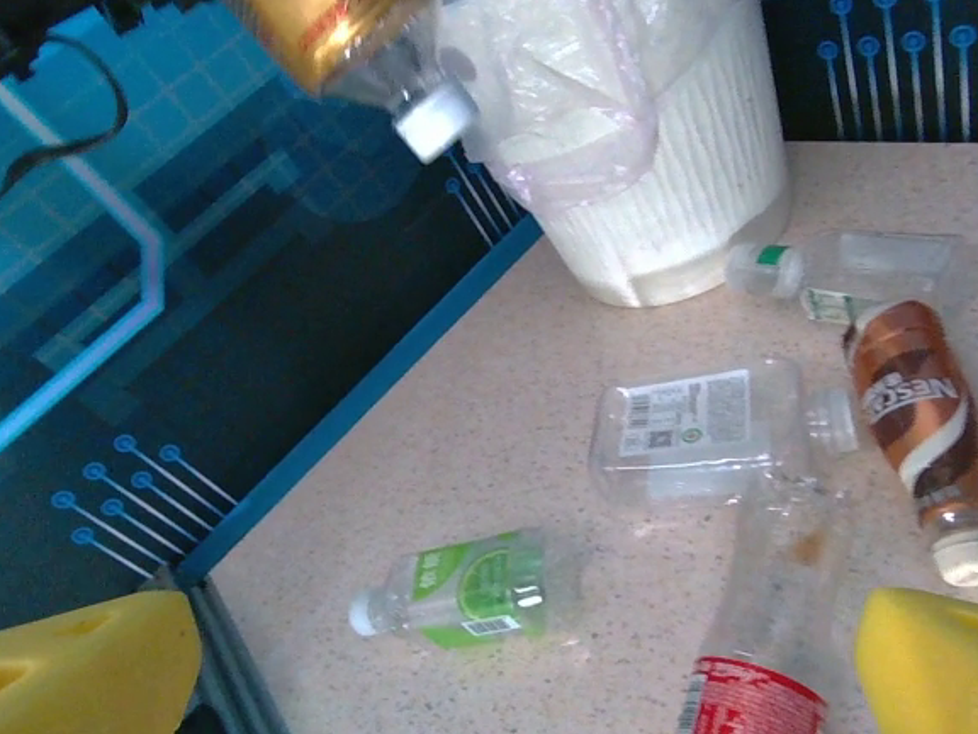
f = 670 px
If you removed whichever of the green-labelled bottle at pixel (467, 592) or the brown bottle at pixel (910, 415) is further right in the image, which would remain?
the green-labelled bottle
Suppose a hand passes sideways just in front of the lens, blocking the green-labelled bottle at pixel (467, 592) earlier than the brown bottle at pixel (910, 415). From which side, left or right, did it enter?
left
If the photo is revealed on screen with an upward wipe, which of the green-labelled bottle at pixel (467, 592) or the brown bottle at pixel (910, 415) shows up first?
the green-labelled bottle
